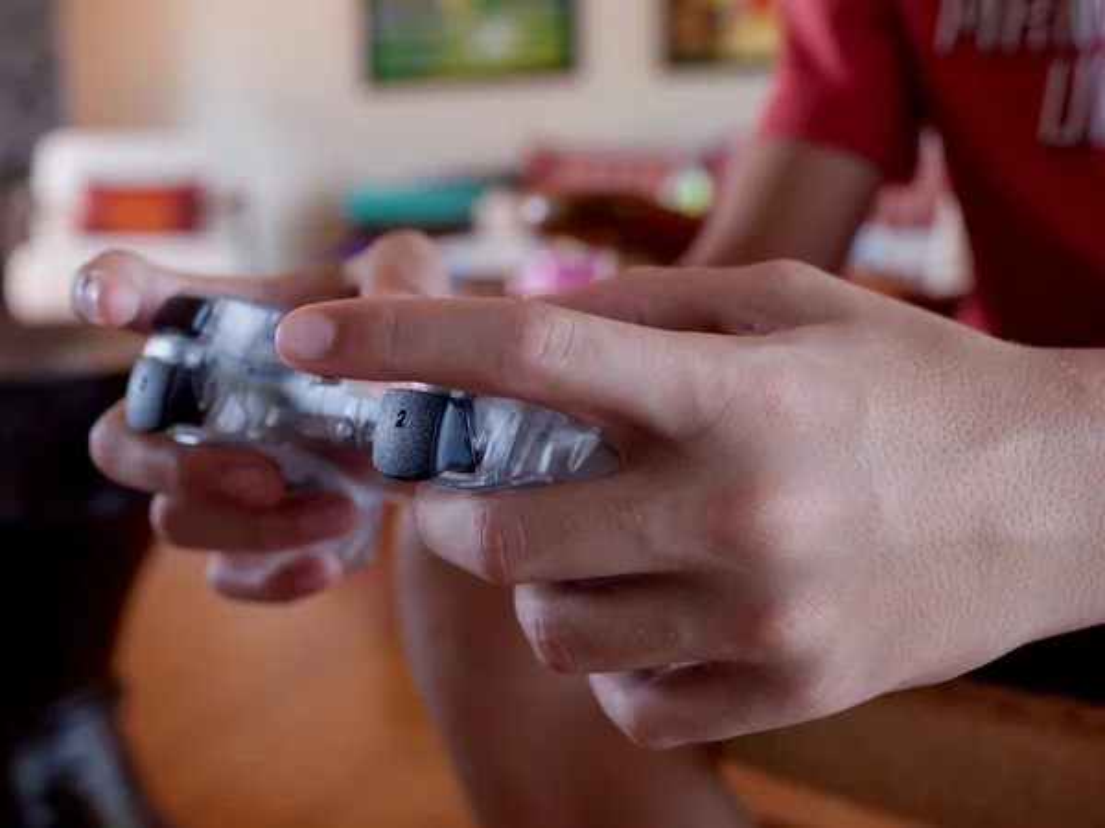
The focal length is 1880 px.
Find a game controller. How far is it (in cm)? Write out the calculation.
Location: (343, 420)
Edge pixels: (133, 368), (616, 468)
Size in the image = sqrt((616 - 133)^2 + (468 - 368)^2) = 493 px
Physical size ≈ 11.5 cm
Distance = focal length * physical size / size in the image = 1880 * 11.5 / 493 = 43.9 cm
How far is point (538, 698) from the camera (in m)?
0.488
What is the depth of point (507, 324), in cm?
35.5
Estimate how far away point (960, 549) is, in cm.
38.3
